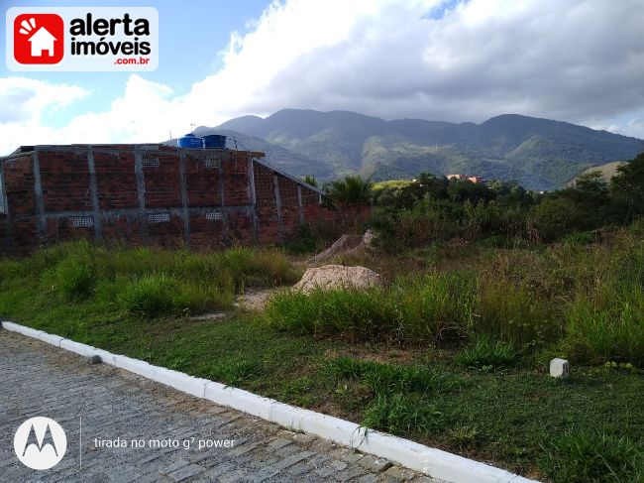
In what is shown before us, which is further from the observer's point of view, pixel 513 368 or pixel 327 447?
pixel 513 368

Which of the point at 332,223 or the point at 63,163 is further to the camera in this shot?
the point at 332,223

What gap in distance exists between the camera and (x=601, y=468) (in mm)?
2916

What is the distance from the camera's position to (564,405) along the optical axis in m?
3.77

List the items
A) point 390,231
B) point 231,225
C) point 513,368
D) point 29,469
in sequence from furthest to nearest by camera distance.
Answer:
point 231,225 > point 390,231 > point 513,368 > point 29,469

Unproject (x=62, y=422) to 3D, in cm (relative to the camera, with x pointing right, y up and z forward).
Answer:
(-227, -158, 459)

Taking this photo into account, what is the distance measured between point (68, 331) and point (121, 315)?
0.79m

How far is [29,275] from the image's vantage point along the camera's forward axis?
12391 mm

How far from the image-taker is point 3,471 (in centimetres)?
370

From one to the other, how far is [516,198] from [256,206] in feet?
40.8

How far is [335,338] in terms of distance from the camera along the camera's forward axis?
5.93 metres

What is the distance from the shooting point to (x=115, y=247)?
47.8 ft

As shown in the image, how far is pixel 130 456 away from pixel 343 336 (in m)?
2.69

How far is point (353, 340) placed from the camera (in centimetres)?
578

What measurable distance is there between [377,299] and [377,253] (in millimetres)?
7473

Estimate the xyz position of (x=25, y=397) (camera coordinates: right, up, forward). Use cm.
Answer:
(-303, -159, 534)

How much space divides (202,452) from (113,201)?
16343 millimetres

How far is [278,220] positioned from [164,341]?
613 inches

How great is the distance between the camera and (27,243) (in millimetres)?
17078

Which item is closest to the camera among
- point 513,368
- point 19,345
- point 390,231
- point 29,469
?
point 29,469

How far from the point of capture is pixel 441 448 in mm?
3406

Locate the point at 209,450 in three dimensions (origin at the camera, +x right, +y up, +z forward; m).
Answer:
(-0.83, -1.54, 3.87)
